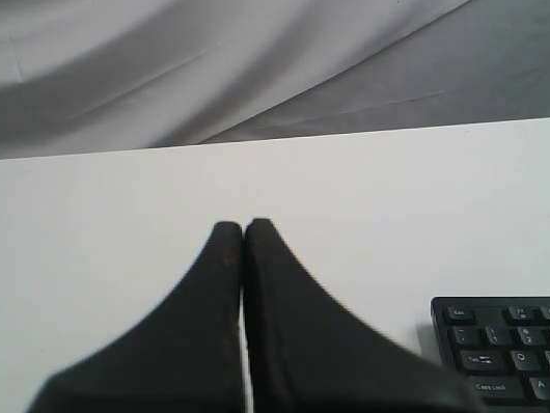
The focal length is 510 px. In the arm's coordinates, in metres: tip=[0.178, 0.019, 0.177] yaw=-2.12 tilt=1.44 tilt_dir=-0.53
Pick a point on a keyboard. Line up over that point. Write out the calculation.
Keyboard: at (510, 351)
Going straight down, the gripper lands: below the picture
Gap right in the picture ≈ 0.135 m
Gap up in the picture ≈ 0.117 m
Picture right, in the arm's axes = (cos(yaw), sin(yaw)) = (cos(-2.12), sin(-2.12)) = (-0.522, -0.853)
Picture up, in the arm's axes = (-sin(yaw), cos(yaw)) = (0.853, -0.522)
Move = gap right × picture right + gap up × picture up = 0.135 × (-0.522, -0.853) + 0.117 × (0.853, -0.522) = (0.029, -0.176) m
Goal = tip + move = (0.178, 0.019) + (0.029, -0.176) = (0.207, -0.157) m
Distance to move = √(0.029² + (-0.176)²) = 0.178 m
Already lined up (within 0.02 m)? 0.178 ≥ 0.02, so no
